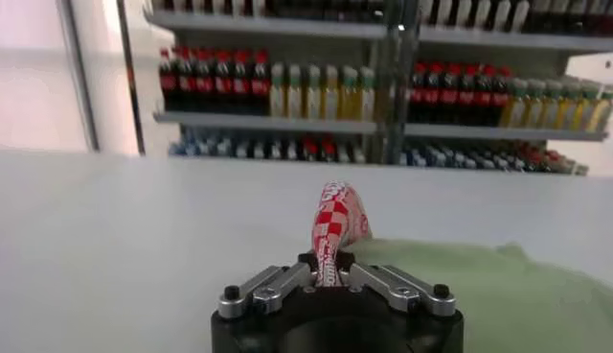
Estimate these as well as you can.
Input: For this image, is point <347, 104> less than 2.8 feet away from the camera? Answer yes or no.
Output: no
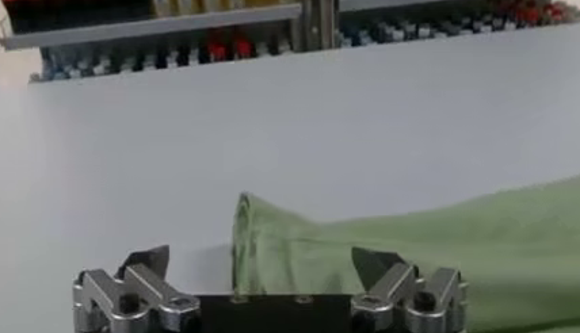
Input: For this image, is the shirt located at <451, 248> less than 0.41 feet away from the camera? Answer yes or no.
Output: no
